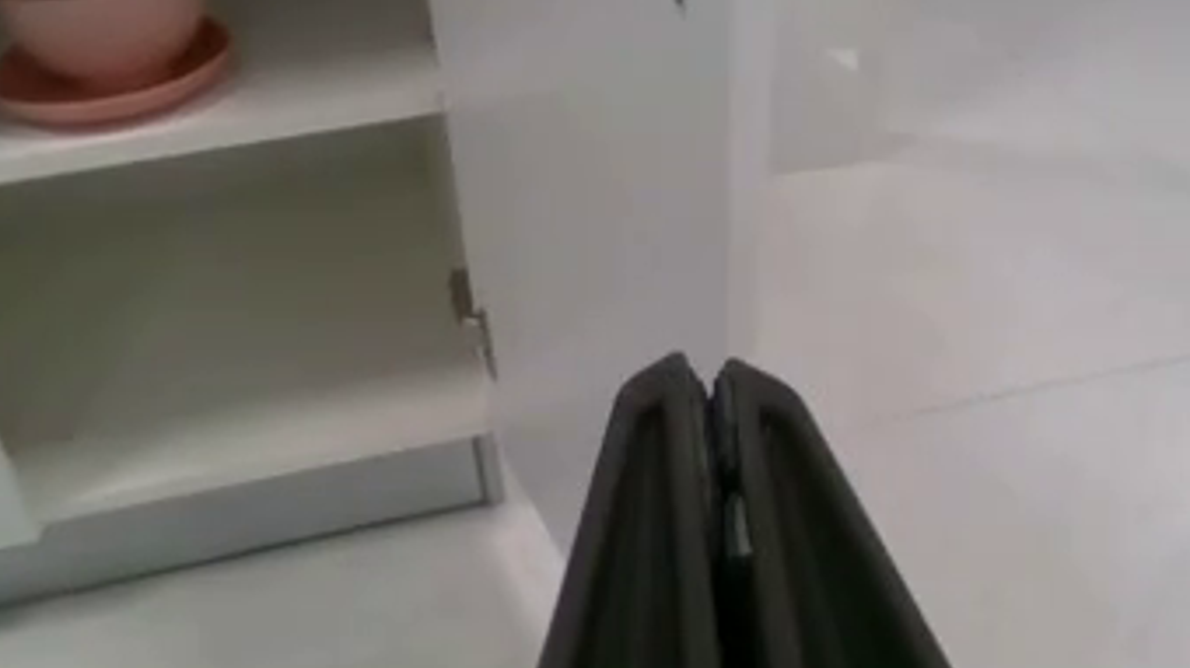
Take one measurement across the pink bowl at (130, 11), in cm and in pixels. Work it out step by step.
True span: about 12.2 cm
Edges: (8, 29), (206, 1)
Span in the image = sqrt((206 - 8)^2 + (29 - 1)^2) = 200 px
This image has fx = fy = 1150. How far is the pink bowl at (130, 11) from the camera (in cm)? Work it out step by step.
Depth = focal length * true span / span in the image = 1150 * 12.2 / 200 = 70.2 cm
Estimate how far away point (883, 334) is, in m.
1.154
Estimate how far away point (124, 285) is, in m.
1.079
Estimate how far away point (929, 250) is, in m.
1.249
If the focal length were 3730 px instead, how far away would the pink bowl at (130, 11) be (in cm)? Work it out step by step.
Depth = focal length * true span / span in the image = 3730 * 12.2 / 200 = 227.5 cm
